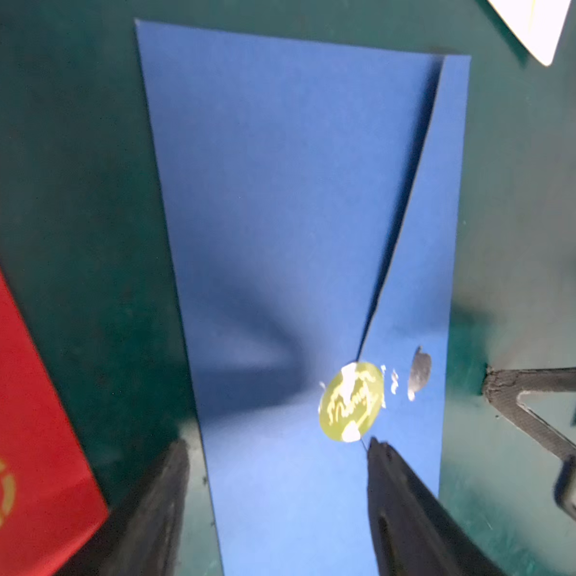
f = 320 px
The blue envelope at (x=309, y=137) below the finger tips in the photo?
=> No
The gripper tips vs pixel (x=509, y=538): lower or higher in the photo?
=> Higher
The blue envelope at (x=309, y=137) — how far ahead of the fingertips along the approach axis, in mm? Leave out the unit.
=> 39
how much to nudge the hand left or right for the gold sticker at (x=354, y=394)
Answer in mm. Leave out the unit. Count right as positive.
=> 28
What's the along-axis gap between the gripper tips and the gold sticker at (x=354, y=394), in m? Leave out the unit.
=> 0.029
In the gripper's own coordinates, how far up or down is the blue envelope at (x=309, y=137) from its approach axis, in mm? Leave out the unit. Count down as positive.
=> -80
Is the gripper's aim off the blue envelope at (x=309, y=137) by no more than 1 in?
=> No
